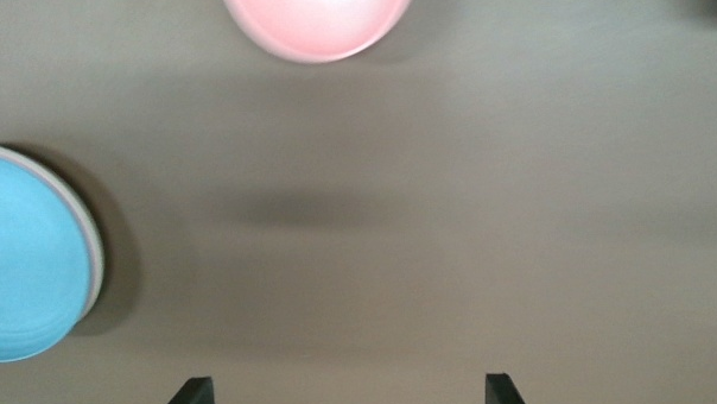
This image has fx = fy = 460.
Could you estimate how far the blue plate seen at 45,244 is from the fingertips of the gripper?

The blue plate seen at 45,244 is 39.7 cm away.

